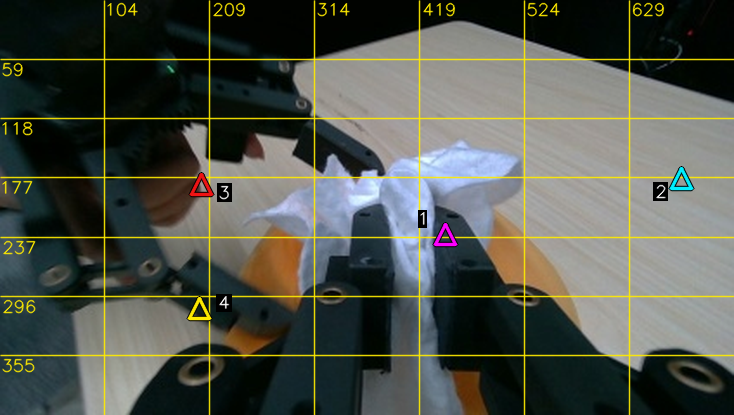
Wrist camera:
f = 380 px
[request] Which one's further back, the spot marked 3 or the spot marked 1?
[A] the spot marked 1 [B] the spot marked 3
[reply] [B] the spot marked 3
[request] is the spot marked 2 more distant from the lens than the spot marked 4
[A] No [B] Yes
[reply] [B] Yes
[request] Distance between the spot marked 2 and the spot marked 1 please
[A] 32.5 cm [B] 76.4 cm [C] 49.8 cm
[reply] [A] 32.5 cm
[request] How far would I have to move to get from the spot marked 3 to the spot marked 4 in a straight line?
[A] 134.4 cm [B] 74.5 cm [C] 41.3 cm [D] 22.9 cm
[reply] [D] 22.9 cm
